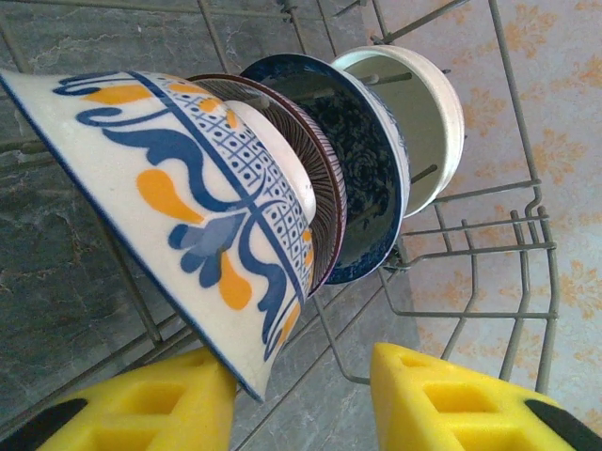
**Question:** Calculate the tool-frame translation, excluding approach, that aligns the gripper with the blue-and-white patterned bowl at (x=358, y=124). (in cm) Round it. Return JSON. Positive means right and down.
**Answer:** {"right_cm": 2, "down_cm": -4}

**Question:** Where along the depth axis is the blue-and-white patterned bowl at (x=358, y=124), counting from the camera? (in cm) Round it. Return JSON.
**Answer:** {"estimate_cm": 16}

